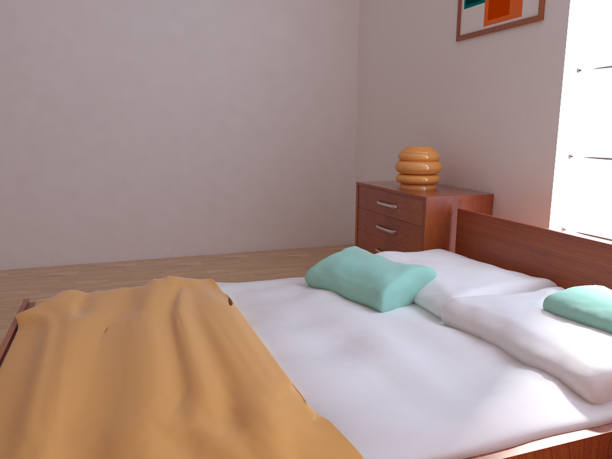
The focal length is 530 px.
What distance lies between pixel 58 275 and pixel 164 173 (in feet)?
3.28

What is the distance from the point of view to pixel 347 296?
200cm

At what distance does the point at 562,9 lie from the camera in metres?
2.29

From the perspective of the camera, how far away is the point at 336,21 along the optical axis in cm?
407

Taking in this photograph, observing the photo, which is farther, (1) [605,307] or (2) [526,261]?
(2) [526,261]

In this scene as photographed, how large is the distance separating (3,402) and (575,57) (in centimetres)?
246

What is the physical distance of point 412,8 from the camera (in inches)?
134

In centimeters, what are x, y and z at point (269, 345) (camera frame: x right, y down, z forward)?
(-11, 35, 158)

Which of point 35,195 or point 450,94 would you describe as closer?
point 450,94

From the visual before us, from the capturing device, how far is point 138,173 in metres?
3.77

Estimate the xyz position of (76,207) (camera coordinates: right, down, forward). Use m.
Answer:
(-1.59, -0.15, 3.67)

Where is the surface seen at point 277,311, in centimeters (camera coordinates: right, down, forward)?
(-10, 29, 188)

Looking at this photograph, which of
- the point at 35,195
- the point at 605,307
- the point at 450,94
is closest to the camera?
the point at 605,307

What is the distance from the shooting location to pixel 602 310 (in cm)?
150

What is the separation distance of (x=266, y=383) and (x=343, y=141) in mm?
3209

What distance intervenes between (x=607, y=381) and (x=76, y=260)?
134 inches

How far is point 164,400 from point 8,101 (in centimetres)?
299

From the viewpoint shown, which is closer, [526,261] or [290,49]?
[526,261]

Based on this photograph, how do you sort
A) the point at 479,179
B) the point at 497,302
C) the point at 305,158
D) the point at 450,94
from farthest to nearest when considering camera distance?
the point at 305,158, the point at 450,94, the point at 479,179, the point at 497,302

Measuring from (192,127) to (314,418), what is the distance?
3047 mm

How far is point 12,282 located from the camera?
328 cm

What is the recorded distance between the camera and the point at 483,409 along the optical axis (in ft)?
3.97

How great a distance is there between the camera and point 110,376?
1356mm
